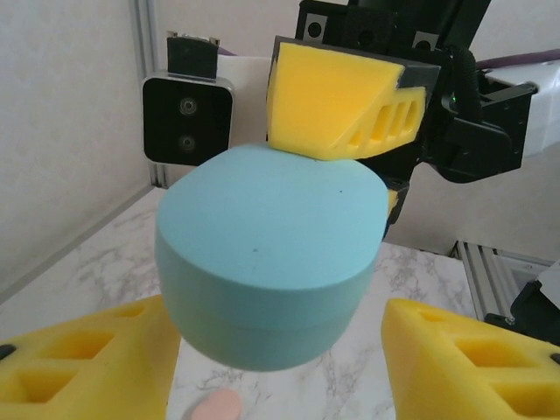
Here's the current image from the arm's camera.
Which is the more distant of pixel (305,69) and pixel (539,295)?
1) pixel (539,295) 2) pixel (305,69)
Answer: 1)
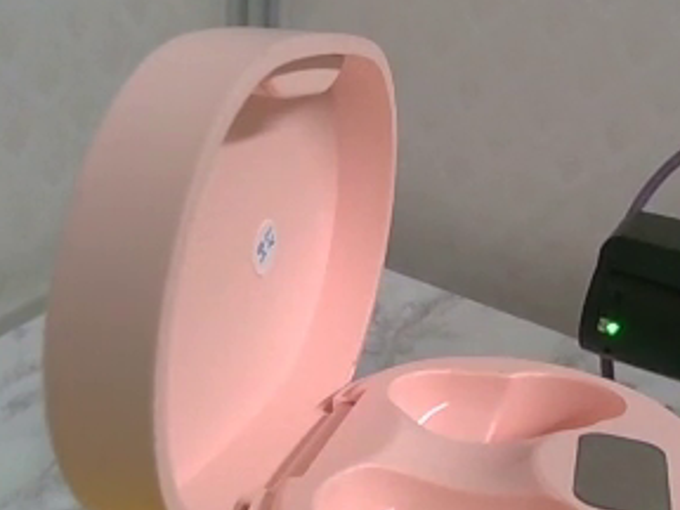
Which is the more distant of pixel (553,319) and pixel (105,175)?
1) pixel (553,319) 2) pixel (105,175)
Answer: 1)
